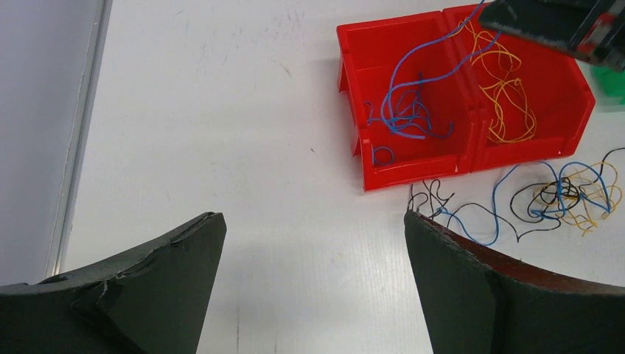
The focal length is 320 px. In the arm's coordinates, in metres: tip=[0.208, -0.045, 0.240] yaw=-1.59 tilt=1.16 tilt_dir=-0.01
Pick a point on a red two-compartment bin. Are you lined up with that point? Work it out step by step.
Red two-compartment bin: pixel (396, 150)
Where the gripper would land if it went straight down: (320, 253)
Error right in the image ≈ 0.095 m
Error up in the image ≈ 0.124 m
Image right, in the arm's axes = (cos(yaw), sin(yaw)) = (cos(-1.59), sin(-1.59)) = (-0.019, -1.000)
Image up, in the arm's axes = (-sin(yaw), cos(yaw)) = (1.000, -0.019)
Move = error right × image right + error up × image up = 0.095 × (-0.019, -1.000) + 0.124 × (1.000, -0.019) = (0.122, -0.097) m
Target = tip + move = (0.208, -0.045) + (0.122, -0.097) = (0.330, -0.142) m
Distance to move = √(0.122² + (-0.097)²) = 0.156 m
Lined up (within 0.02 m)? 0.156 ≥ 0.02, so no
